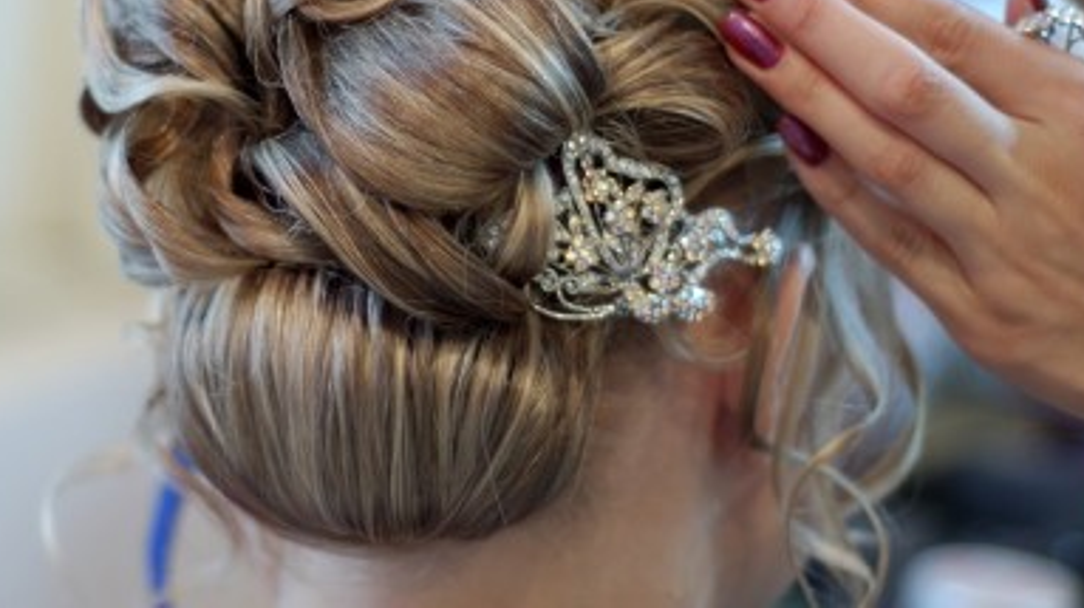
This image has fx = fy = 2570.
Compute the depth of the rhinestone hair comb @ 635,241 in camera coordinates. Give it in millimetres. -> 691 mm
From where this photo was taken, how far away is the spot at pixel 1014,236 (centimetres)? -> 70.1 cm
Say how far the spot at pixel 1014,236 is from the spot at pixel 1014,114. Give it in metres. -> 0.033 m
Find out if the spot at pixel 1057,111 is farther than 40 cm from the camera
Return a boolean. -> true
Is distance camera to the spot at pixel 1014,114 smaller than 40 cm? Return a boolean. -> false
